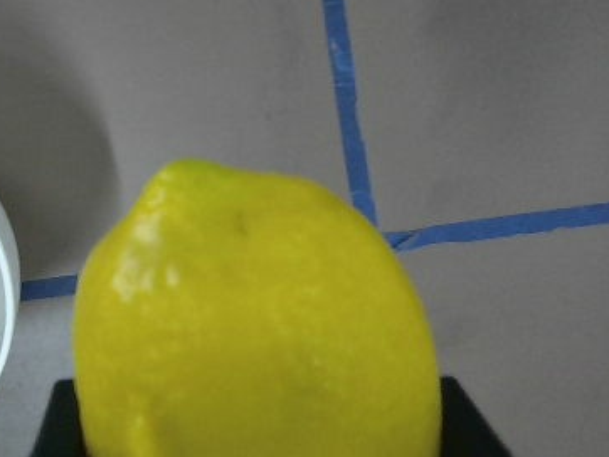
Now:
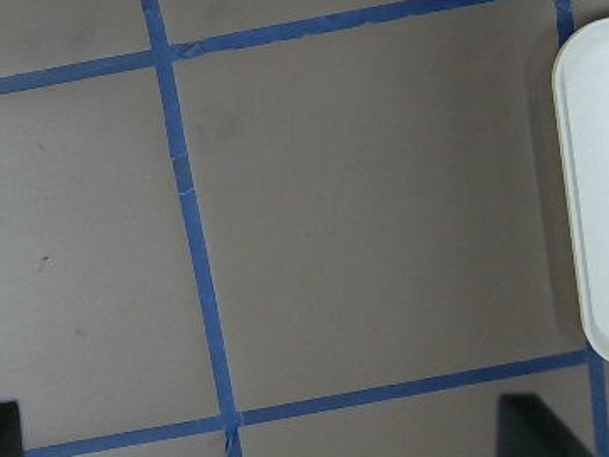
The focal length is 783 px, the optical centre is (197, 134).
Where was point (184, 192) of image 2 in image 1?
hidden
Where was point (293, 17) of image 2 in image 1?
[543, 206]
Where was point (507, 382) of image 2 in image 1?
out of view
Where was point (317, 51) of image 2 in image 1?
[571, 248]
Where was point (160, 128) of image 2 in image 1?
hidden
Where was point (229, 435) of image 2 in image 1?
out of view
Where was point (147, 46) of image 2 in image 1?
hidden
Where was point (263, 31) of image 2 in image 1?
[502, 220]
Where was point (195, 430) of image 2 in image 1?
out of view
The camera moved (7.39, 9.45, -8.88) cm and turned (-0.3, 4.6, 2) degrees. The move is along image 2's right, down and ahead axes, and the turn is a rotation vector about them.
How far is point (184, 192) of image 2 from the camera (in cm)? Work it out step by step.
Same point in image 1: hidden, so can't triangulate
Depth by eye: about 47.7 cm
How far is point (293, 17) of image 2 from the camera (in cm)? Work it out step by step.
Same point in image 1: (543, 206)
Lens distortion: small
Corrected for the turn = (543, 206) rotated by (0.3, -4.6, -2) degrees = (472, 189)
Shift in x = 472 - 293 = 179 px
Pixels from centre = 472 - 197 = 275 px
Depth = (focal length * move right - pixels from centre * move ahead) / shift = (783 * 7.39 - 275 * (-8.88)) / 179 = (5786.37 - (-2442)) / 179 = 8228.37 / 179 = 46.0 cm
